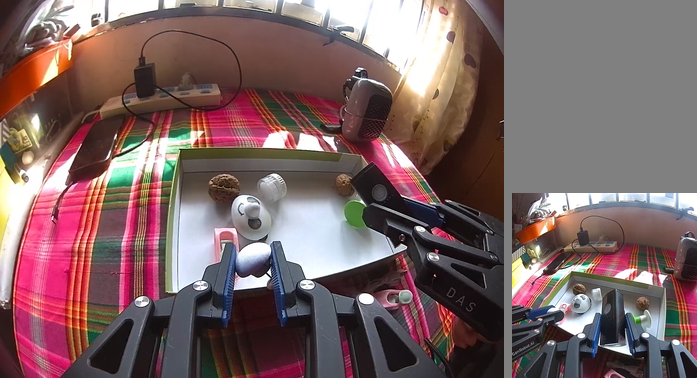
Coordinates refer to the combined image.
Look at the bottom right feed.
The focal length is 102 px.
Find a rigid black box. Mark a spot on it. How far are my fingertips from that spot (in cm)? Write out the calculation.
Where the fingertips would meet: at (612, 318), depth: about 12.9 cm
Rigid black box: at (612, 315), depth: about 10.4 cm
Ahead = object depth - fingertip depth = 10.4 - 12.9 = -2.5 cm
Right of the fingertips: about 0.0 cm
Down from the fingertips: about -1.1 cm
Straight-line distance = sqrt(ahead^2 + right^2 + down^2) = sqrt((-2.5)^2 + 0.0^2 + (-1.1)^2) = 2.7 cm
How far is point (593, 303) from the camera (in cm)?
22.6
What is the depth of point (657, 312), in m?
0.20
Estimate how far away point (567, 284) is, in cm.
25.6
